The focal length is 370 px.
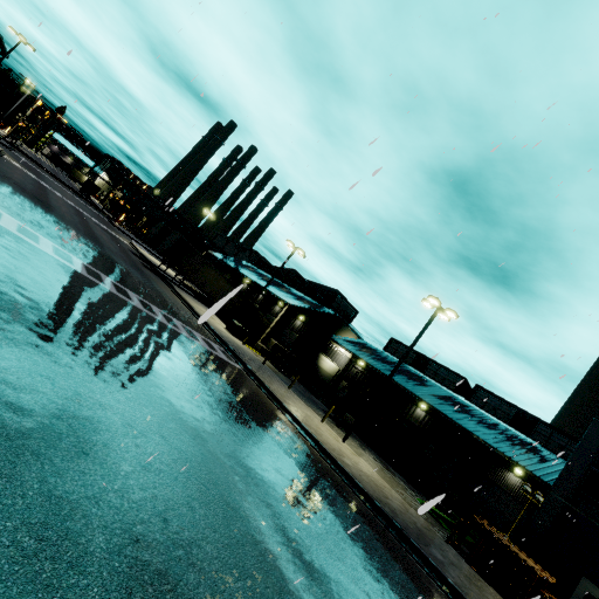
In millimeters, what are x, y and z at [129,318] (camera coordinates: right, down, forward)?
(-6400, 769, 14753)

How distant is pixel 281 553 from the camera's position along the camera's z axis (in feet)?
22.1

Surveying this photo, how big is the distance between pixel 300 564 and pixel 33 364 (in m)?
6.02

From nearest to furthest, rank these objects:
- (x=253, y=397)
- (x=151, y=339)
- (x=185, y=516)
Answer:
(x=185, y=516)
(x=151, y=339)
(x=253, y=397)

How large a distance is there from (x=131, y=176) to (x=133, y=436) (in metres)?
71.3

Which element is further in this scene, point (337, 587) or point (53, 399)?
point (337, 587)

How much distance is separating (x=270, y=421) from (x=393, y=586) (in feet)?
25.0

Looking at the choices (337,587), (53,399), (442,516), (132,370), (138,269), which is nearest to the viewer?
(53,399)

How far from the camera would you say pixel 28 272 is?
1165 centimetres

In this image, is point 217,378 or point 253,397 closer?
point 217,378

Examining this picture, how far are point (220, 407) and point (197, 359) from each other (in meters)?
4.48

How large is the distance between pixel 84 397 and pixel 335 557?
612 centimetres

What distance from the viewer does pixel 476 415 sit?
29.9 meters

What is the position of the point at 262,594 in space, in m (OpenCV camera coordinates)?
(-0.52, 4.28, 5.40)

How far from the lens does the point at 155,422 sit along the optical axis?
8.15m

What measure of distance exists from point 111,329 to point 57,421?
650cm

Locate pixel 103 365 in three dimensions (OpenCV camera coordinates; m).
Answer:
(-4.53, 1.56, 9.09)

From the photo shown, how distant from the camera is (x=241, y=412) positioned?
1354 centimetres

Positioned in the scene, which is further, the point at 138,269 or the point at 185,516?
the point at 138,269

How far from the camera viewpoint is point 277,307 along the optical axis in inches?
1886

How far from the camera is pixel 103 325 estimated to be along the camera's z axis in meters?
11.8

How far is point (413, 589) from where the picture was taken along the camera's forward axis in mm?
9360

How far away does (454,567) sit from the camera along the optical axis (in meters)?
12.9
